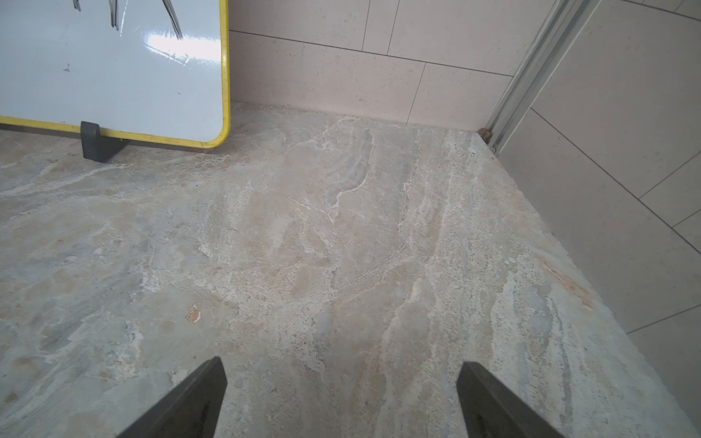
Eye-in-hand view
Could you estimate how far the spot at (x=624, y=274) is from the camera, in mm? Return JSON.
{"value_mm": 238}
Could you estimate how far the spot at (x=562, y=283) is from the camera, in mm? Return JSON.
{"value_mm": 229}
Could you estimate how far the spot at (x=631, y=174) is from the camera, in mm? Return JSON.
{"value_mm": 247}
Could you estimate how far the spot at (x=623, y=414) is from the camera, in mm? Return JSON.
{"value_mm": 163}
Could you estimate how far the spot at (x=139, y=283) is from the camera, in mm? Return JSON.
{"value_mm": 177}
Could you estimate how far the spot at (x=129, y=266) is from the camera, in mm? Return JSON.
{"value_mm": 184}
